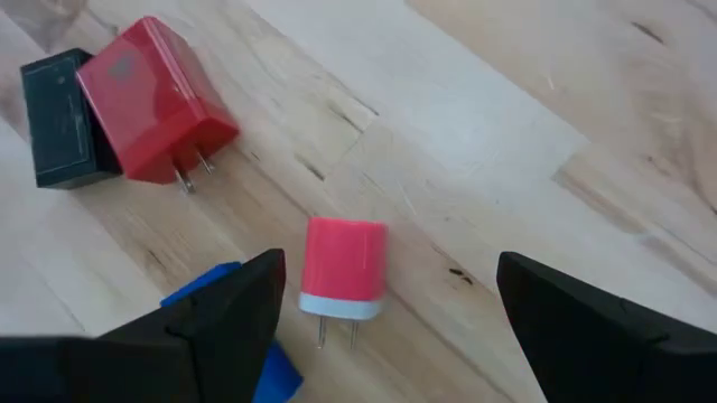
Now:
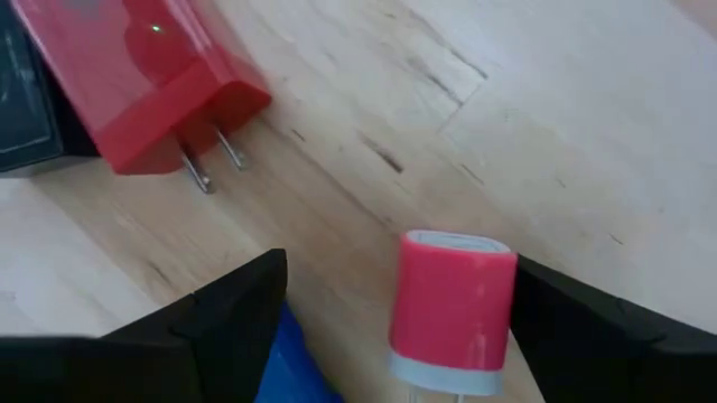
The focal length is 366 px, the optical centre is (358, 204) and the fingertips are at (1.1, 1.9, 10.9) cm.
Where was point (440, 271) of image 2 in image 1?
[333, 234]
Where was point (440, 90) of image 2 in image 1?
[348, 124]
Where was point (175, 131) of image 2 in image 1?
[170, 151]
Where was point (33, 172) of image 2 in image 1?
[74, 185]
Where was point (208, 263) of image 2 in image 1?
[190, 250]
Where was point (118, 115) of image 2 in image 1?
[133, 141]
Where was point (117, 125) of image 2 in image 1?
[133, 147]
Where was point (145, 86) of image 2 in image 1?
[152, 122]
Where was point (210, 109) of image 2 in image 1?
[193, 136]
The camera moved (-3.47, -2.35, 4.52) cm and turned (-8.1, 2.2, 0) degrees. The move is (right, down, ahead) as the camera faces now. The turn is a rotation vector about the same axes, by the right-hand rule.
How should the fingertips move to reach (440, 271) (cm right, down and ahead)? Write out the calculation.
In image 1: (333, 234)
Lens distortion: small
Without the rotation = (333, 234) rotated by (8.1, -2.2, 0) degrees = (319, 182)
Disparity in x = 319 - 440 = -121 px
Pixels from centre = 319 - 358 = -39 px
Depth = (focal length · move right - pixels from centre · move ahead) / disparity = (366 · (-3.47) - (-39) · 4.52) / (-121) = (-1270.02 - (-176.28)) / (-121) = -1093.74 / (-121) = 9.0 cm
Right of the camera = (x - centre x) · depth / focal length = (440 - 358) · 9.0 / 366 = 2.0 cm
Down from the camera = (y - centre y) · depth / focal length = (271 - 204) · 9.0 / 366 = 1.6 cm
From the fingertips = (right, down, depth) - fingertips = (2.0, 1.6, 9.0) - (1.1, 1.9, 10.9) = (0.9, -0.3, -1.9) cm
Between the fingers? yes
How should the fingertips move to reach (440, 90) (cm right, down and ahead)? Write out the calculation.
In image 1: (348, 124)
Lens distortion: small
Without the rotation = (348, 124) rotated by (8.1, -2.2, 0) degrees = (333, 67)
Disparity in x = 333 - 440 = -107 px
Pixels from centre = 333 - 358 = -25 px
Depth = (focal length · move right - pixels from centre · move ahead) / disparity = (366 · (-3.47) - (-25) · 4.52) / (-107) = (-1270.02 - (-113)) / (-107) = -1157.02 / (-107) = 10.8 cm
Right of the camera = (x - centre x) · depth / focal length = (440 - 358) · 10.8 / 366 = 2.4 cm
Down from the camera = (y - centre y) · depth / focal length = (90 - 204) · 10.8 / 366 = -3.4 cm
From the fingertips = (right, down, depth) - fingertips = (2.4, -3.4, 10.8) - (1.1, 1.9, 10.9) = (1.3, -5.3, -0.1) cm
Between the fingers? no
